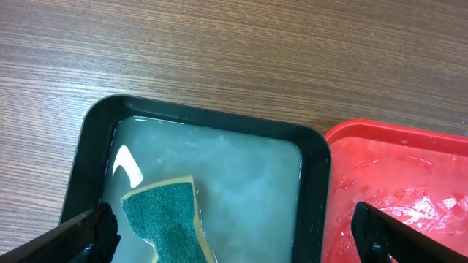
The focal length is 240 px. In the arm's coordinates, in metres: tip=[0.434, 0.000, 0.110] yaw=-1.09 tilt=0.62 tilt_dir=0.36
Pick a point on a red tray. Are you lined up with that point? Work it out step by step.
Red tray: pixel (400, 164)
Where the gripper would land if lowered vertically: (221, 191)
Offset right in the image ≈ 0.175 m
Offset up in the image ≈ 0.025 m
Image right, in the arm's axes = (cos(yaw), sin(yaw)) = (cos(-1.09), sin(-1.09)) = (0.462, -0.887)
Image up, in the arm's axes = (-sin(yaw), cos(yaw)) = (0.887, 0.462)
Move = offset right × image right + offset up × image up = 0.175 × (0.462, -0.887) + 0.025 × (0.887, 0.462) = (0.103, -0.144) m
Target = tip + move = (0.434, 0.000) + (0.103, -0.144) = (0.537, -0.144) m
Distance to move = √(0.103² + (-0.144)²) = 0.177 m
Lined up (within 0.02 m)? 0.177 ≥ 0.02, so no
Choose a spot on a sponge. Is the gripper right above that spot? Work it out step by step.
Sponge: pixel (159, 207)
Where the gripper would land if lowered vertically: (221, 191)
Offset right in the image ≈ -0.047 m
Offset up in the image ≈ -0.009 m
Image right, in the arm's axes = (cos(yaw), sin(yaw)) = (cos(-1.09), sin(-1.09)) = (0.462, -0.887)
Image up, in the arm's axes = (-sin(yaw), cos(yaw)) = (0.887, 0.462)
Move = offset right × image right + offset up × image up = -0.047 × (0.462, -0.887) + (-0.009) × (0.887, 0.462) = (-0.030, 0.038) m
Target = tip + move = (0.434, 0.000) + (-0.030, 0.038) = (0.404, 0.038) m
Distance to move = √((-0.030)² + 0.038²) = 0.048 m
Lined up (within 0.02 m)? 0.048 ≥ 0.02, so no
